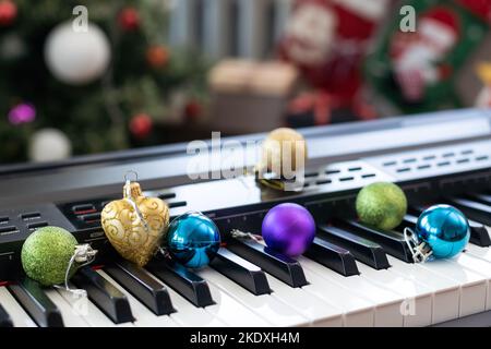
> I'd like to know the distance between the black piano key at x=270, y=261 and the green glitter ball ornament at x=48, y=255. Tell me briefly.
Looks like 0.145 m.
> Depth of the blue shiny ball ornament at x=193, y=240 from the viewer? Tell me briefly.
About 0.776 m.
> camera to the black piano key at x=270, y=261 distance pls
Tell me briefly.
Estimated at 0.795 m.
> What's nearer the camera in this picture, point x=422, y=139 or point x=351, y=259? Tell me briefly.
Point x=351, y=259 is nearer the lens.
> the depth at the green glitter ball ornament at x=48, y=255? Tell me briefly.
It's roughly 0.749 m from the lens.
